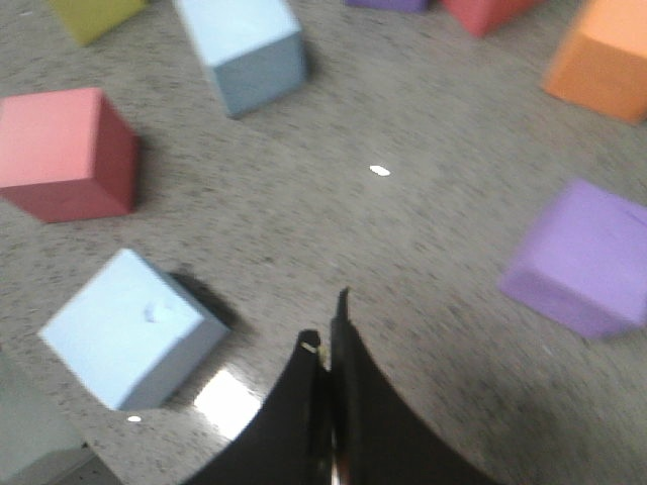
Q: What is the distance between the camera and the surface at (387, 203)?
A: 33.1 cm
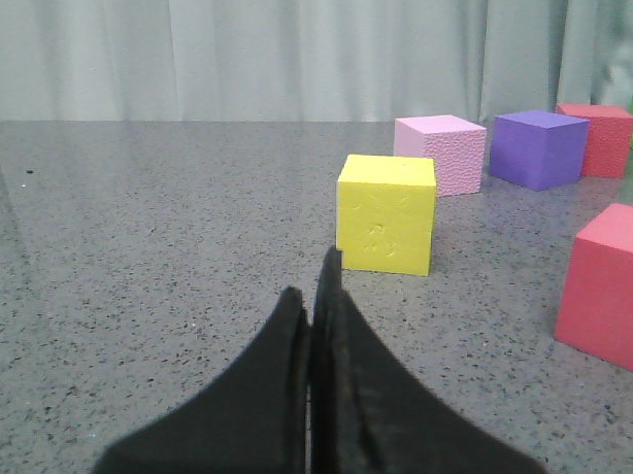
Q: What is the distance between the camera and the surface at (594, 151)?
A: 49.3 cm
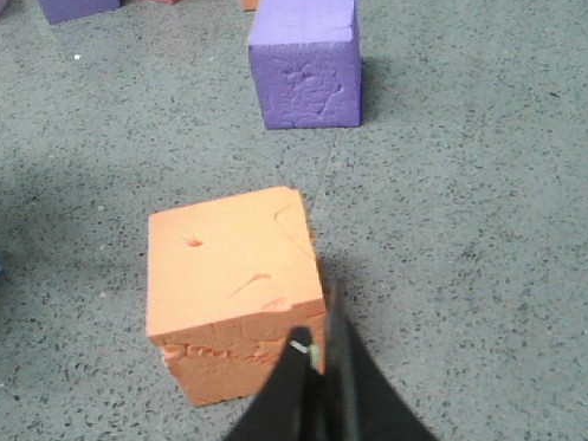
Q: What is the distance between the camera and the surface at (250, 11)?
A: 46.1 cm
